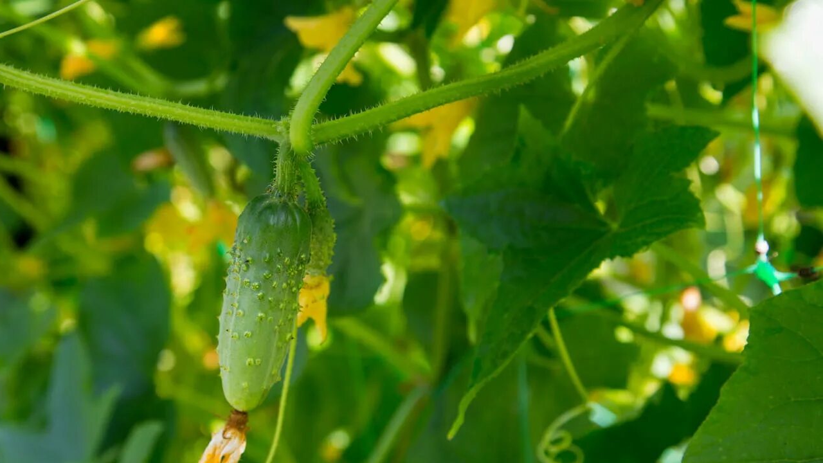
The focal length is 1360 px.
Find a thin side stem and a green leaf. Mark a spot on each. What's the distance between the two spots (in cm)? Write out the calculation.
Thin side stem: at (125, 102), depth: about 44.6 cm
Green leaf: at (566, 231), depth: about 50.3 cm
Difference in the image plane: about 16.0 cm
Depth difference = 50.3 - 44.6 = 5.7 cm
Distance = sqrt(difference in the image plane^2 + depth difference^2) = sqrt(16.0^2 + 5.7^2) = 17.0 cm
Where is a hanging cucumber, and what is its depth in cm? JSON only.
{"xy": [262, 296], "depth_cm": 43.5}
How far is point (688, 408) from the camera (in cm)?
56.4
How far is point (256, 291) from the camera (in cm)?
43.6
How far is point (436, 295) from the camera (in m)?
0.687
